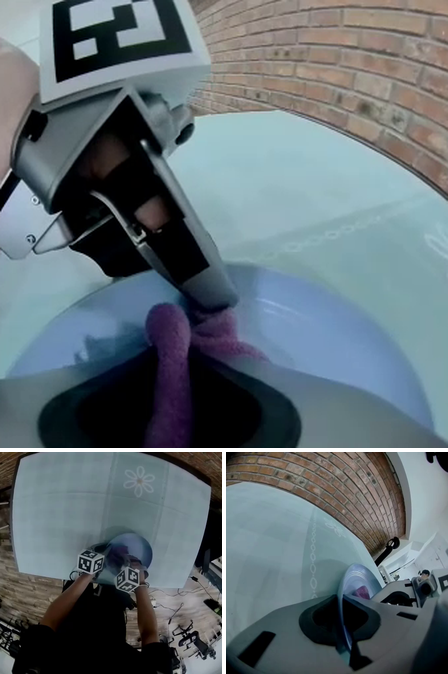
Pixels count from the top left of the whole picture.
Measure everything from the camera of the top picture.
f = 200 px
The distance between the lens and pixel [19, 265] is 14.3 centimetres.
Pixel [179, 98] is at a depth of 11.2 centimetres.
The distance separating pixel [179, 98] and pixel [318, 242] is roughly 18.3 centimetres.
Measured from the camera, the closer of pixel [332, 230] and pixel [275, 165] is pixel [332, 230].
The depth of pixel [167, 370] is 6.4 centimetres.
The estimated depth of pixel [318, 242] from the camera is 20.8 centimetres.
